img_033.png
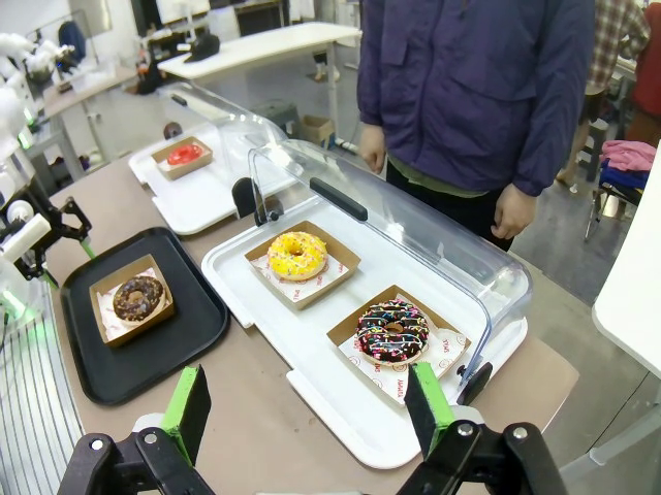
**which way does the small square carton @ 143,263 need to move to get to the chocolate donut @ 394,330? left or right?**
Right.

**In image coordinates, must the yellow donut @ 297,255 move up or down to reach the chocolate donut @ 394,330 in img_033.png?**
Down.

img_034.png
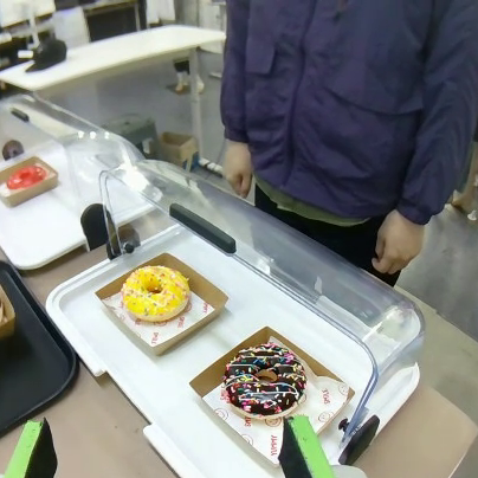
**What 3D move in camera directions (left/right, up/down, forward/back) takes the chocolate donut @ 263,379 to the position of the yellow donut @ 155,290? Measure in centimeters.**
Left: 13.1 cm, then up: 9.9 cm, then forward: 13.4 cm.

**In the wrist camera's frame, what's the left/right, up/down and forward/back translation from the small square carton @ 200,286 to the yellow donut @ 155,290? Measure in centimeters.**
Left: 6.3 cm, then down: 0.5 cm, then back: 0.6 cm.

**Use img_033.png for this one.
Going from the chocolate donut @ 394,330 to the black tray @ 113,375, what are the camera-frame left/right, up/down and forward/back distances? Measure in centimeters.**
Left: 40.6 cm, then down: 8.6 cm, then forward: 1.1 cm.

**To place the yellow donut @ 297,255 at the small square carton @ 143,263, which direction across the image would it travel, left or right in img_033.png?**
Left.

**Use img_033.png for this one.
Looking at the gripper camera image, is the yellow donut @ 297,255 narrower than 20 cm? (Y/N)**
Y.

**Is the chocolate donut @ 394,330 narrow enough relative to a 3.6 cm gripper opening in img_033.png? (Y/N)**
N.

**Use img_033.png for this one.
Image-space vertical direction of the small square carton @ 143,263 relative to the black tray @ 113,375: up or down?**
Up.

